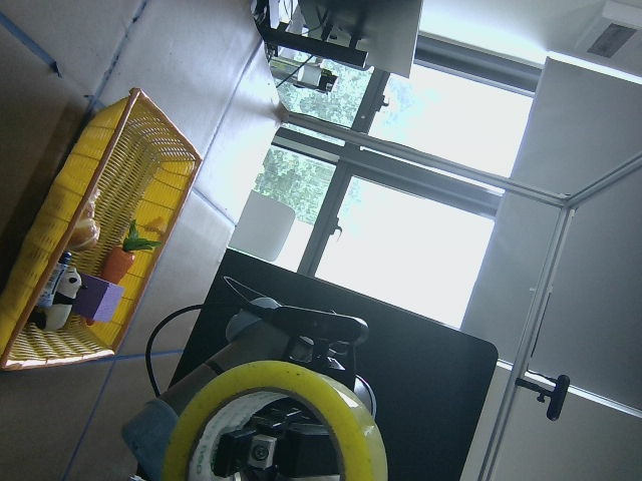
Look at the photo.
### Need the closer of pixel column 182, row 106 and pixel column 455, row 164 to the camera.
pixel column 182, row 106

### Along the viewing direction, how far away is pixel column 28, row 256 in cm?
61.9

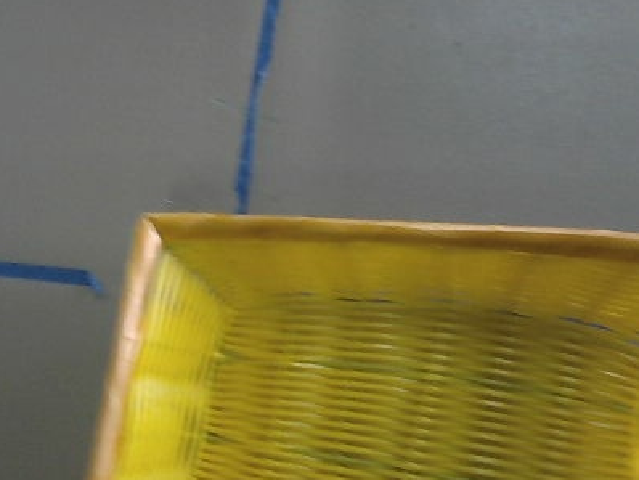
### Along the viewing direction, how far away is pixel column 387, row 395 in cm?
36.4

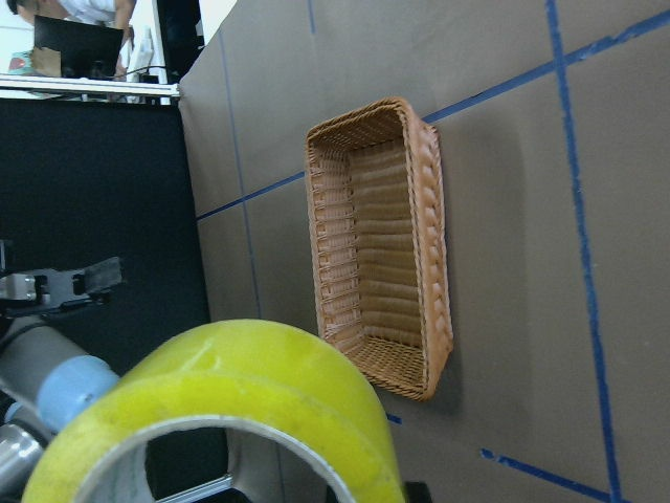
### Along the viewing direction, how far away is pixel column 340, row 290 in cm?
72.6

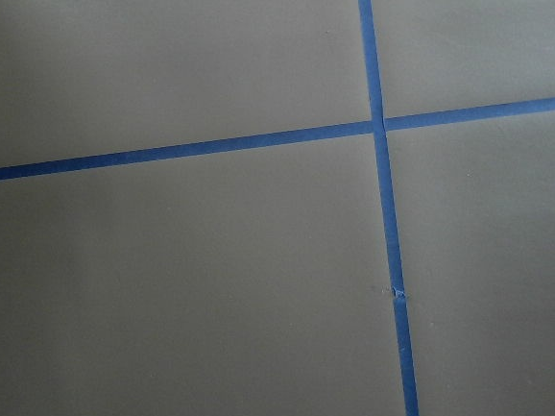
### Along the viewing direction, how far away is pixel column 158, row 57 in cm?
36.6

